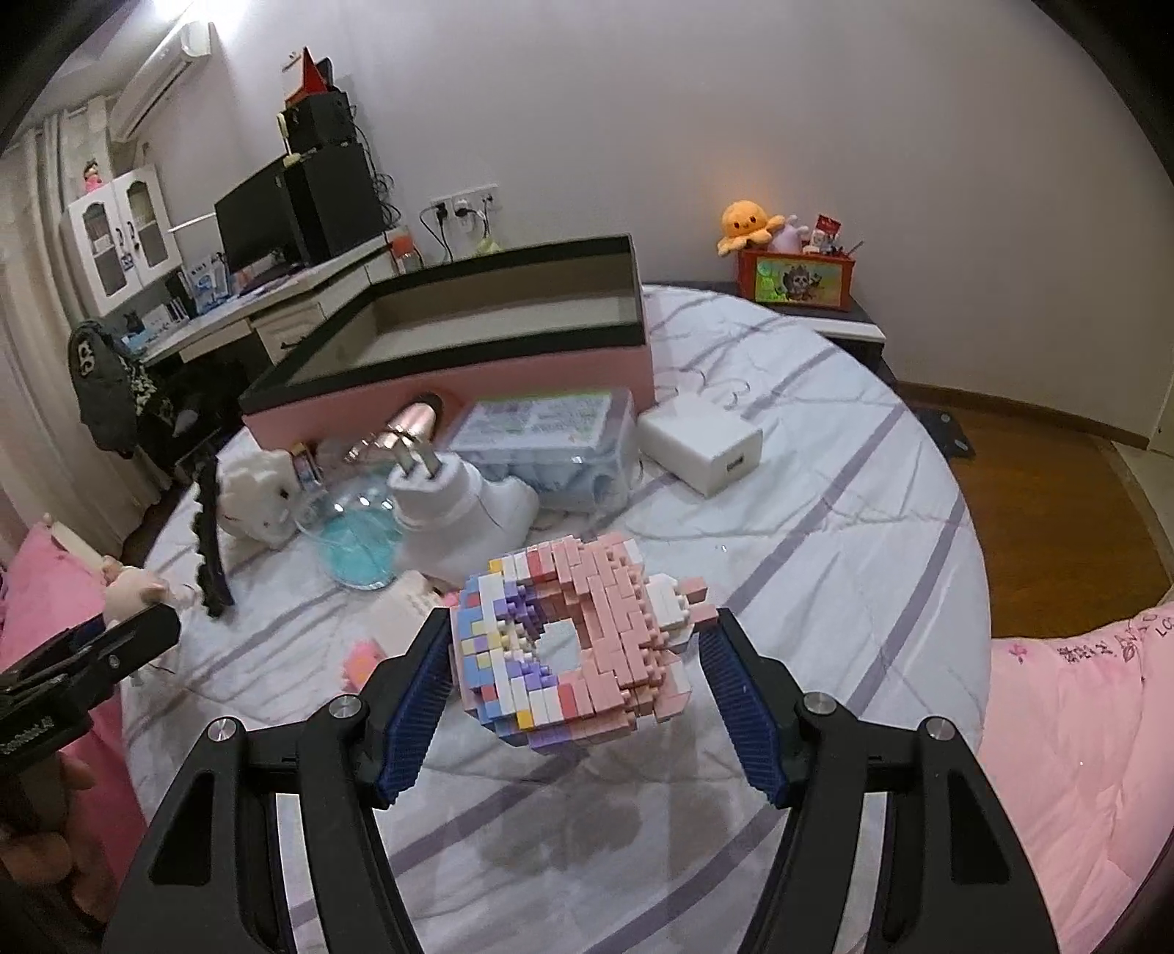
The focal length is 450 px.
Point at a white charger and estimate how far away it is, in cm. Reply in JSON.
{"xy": [698, 442], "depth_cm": 19.6}
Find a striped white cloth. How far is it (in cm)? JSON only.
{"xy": [845, 558], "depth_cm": 15.9}
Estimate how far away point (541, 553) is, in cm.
10.9
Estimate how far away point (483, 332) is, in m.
0.371
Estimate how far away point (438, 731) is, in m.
0.137
